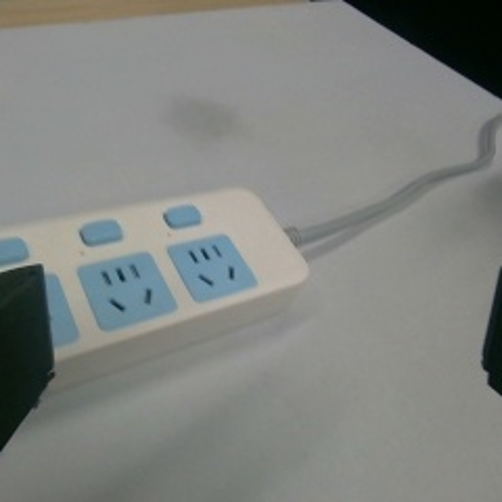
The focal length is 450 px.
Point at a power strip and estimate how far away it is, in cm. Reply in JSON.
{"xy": [168, 270], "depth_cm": 20.4}
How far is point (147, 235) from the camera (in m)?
0.21
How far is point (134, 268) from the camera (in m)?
0.20
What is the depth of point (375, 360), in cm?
23.6
